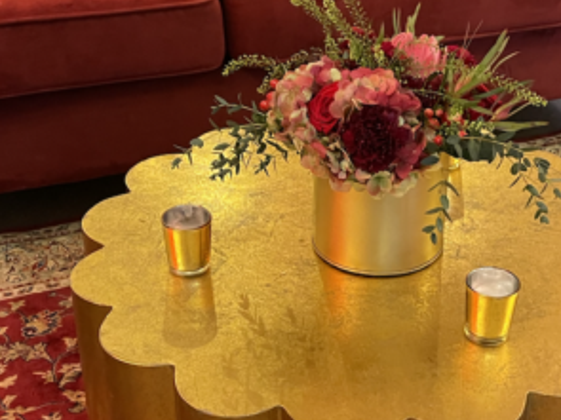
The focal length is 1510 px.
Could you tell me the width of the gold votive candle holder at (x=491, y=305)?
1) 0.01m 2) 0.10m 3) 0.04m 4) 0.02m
3)
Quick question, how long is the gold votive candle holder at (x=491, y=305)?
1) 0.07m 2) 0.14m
1)
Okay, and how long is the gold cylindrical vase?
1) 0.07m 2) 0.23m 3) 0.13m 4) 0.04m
3)
